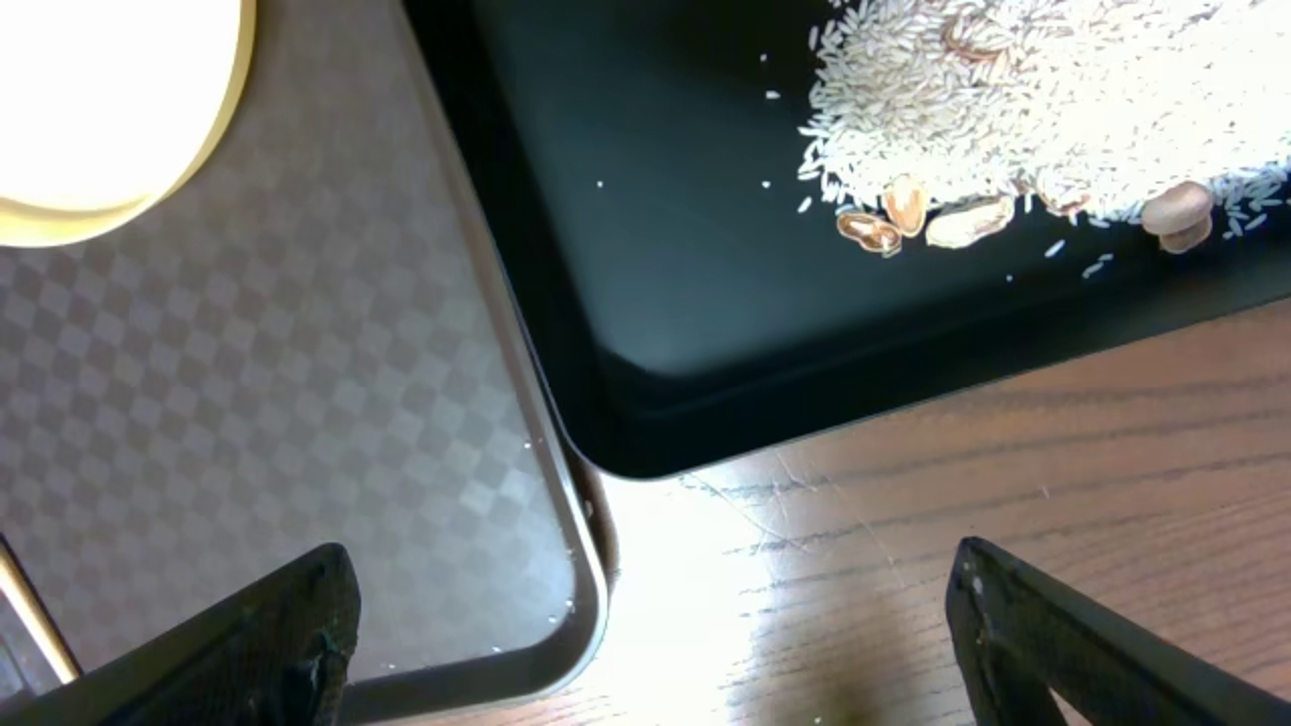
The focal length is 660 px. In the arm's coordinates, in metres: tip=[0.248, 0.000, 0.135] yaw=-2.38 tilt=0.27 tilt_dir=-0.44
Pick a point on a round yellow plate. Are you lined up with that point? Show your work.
Round yellow plate: at (124, 69)
Where the gripper would land: (681, 387)
Offset right in the picture ~ -0.203 m
Offset up in the picture ~ 0.112 m
Picture right, in the arm's axes = (cos(yaw), sin(yaw)) = (cos(-2.38), sin(-2.38)) = (-0.724, -0.690)
Picture up, in the arm's axes = (-sin(yaw), cos(yaw)) = (0.690, -0.724)
Move = offset right * picture right + offset up * picture up = -0.203 * (-0.724, -0.690) + 0.112 * (0.690, -0.724) = (0.224, 0.059) m
Goal = tip + move = (0.248, 0.000) + (0.224, 0.059) = (0.472, 0.059) m
Distance to move = sqrt(0.224**2 + 0.059**2) = 0.232 m
Lined up (within 0.02 m)? 0.232 >= 0.02, so no
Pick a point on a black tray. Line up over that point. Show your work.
Black tray: at (733, 333)
Where the gripper would land: (681, 387)
Offset right in the picture ~ 0.018 m
Offset up in the picture ~ 0.020 m
Picture right, in the arm's axes = (cos(yaw), sin(yaw)) = (cos(-2.38), sin(-2.38)) = (-0.724, -0.690)
Picture up, in the arm's axes = (-sin(yaw), cos(yaw)) = (0.690, -0.724)
Move = offset right * picture right + offset up * picture up = 0.018 * (-0.724, -0.690) + 0.020 * (0.690, -0.724) = (0.001, -0.027) m
Goal = tip + move = (0.248, 0.000) + (0.001, -0.027) = (0.249, -0.027) m
Distance to move = sqrt(0.001**2 + (-0.027)**2) = 0.027 m
Already lined up (within 0.02 m)? 0.027 >= 0.02, so no
